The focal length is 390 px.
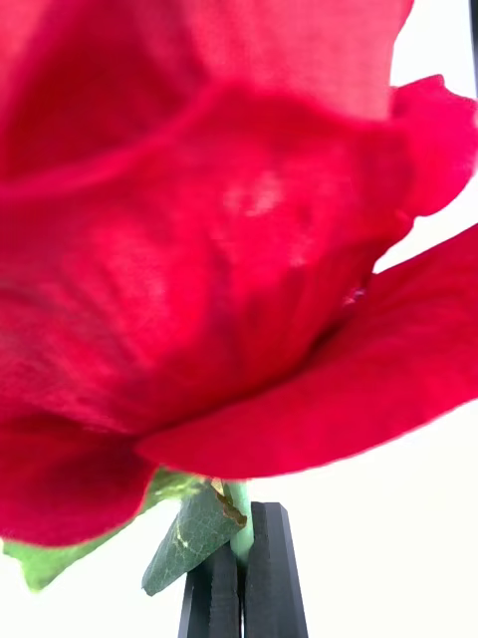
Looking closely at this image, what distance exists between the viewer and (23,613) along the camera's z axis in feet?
0.685

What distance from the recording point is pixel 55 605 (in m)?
0.214

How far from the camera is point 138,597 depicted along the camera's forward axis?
8.94 inches

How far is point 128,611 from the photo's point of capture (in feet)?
0.742

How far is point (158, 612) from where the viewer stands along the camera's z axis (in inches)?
9.11

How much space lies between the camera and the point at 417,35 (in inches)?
10.72

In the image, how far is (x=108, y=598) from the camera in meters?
0.223
